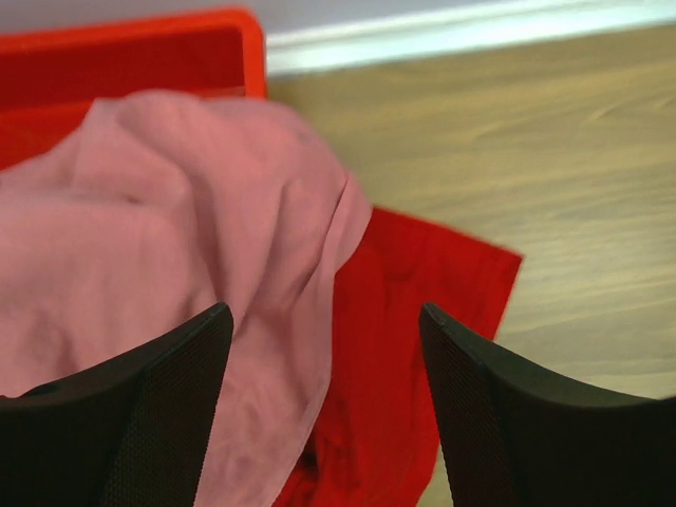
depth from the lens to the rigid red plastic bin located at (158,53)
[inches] Maybe 11.4 in.
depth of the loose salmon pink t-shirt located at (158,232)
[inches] 7.2 in.
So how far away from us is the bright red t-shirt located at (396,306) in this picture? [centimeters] Close to 32.3 cm.
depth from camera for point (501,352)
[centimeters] Looks like 9.6 cm.
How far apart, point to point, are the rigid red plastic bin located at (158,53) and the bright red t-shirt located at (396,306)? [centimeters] My estimate is 25.4 cm.
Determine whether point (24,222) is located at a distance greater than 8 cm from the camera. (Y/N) Y
